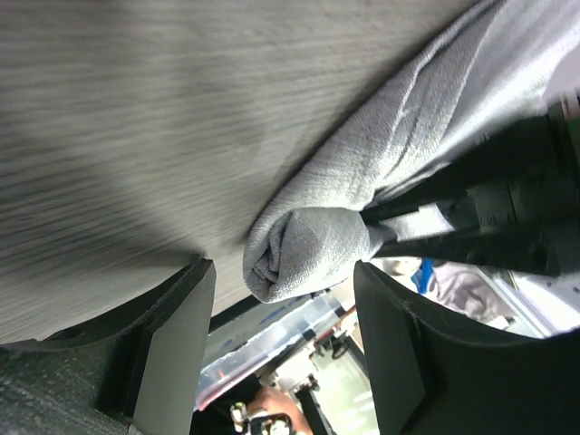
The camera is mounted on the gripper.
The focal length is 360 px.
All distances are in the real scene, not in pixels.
From the point at (159, 374) to the point at (178, 224) it is 4.7 centimeters.
Looking through the camera, the point at (178, 224) is about 11.4 centimeters away.
The camera depth at the point at (18, 263) is 8.3 centimeters.
